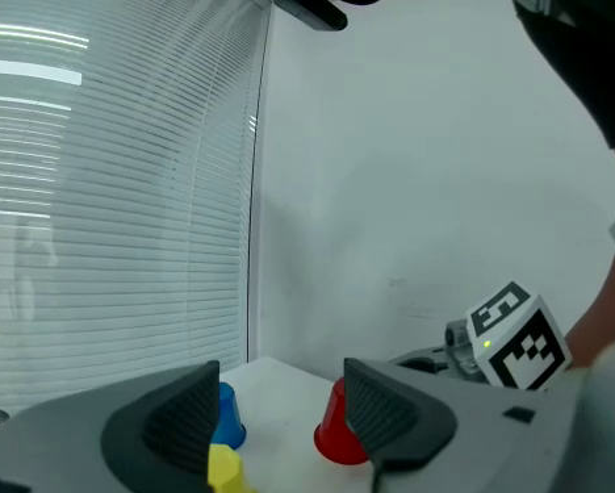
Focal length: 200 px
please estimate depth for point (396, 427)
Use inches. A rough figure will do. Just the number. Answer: 2
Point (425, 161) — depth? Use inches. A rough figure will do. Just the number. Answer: 17
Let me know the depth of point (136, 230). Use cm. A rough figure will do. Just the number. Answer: 30
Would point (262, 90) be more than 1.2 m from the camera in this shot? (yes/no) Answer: no
